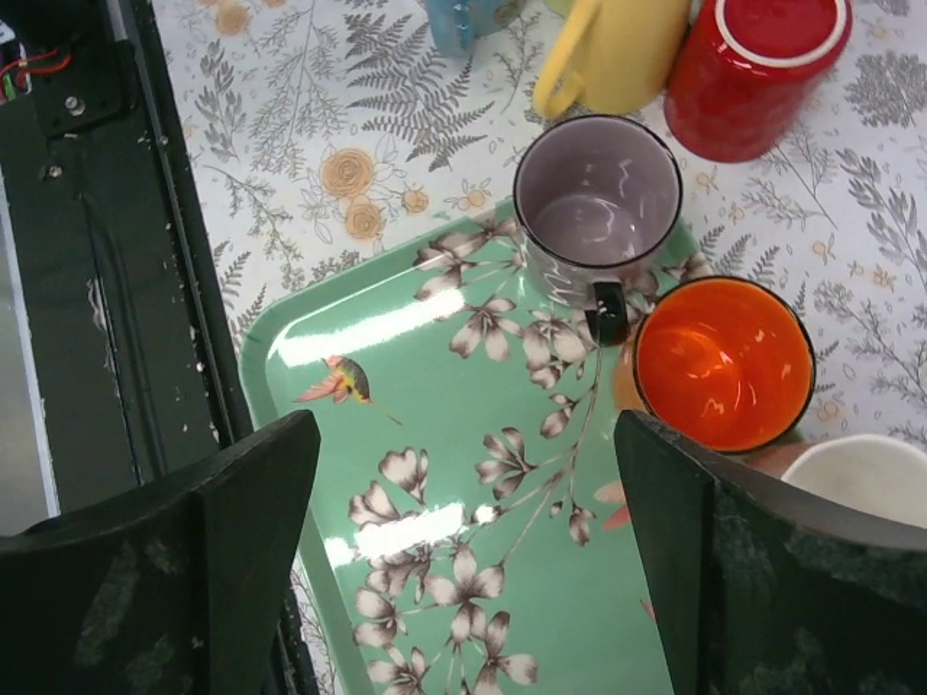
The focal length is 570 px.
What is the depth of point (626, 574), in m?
0.339
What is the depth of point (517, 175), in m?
0.301
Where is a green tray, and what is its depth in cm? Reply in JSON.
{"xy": [468, 549], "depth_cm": 35.1}
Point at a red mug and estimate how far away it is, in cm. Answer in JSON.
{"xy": [755, 57], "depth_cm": 31.1}
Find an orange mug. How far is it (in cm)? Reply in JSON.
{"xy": [719, 361], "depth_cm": 34.9}
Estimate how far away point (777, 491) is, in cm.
8.9
